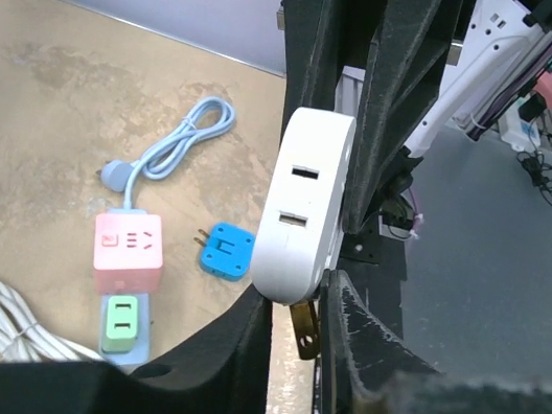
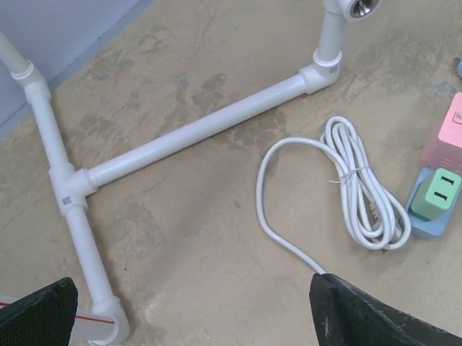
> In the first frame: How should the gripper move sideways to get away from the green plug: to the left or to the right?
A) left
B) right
B
